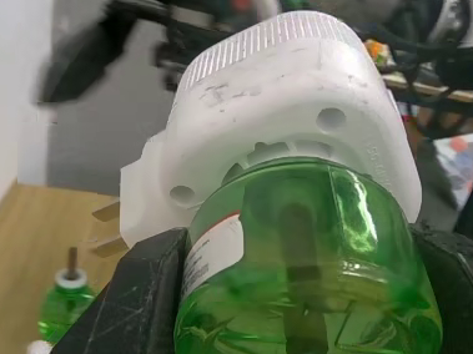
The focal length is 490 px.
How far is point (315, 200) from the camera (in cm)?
7.7
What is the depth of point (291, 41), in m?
0.104
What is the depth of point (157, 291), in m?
0.071
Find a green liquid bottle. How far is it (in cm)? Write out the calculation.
Pixel: (308, 320)
Opposite edges: (182, 289), (431, 289)
Apparent size = 431 - 182 = 249 px
Real size ≈ 3.7 cm
Depth = focal length × real size / apparent size = 490 × 3.7 / 249 = 7.3 cm
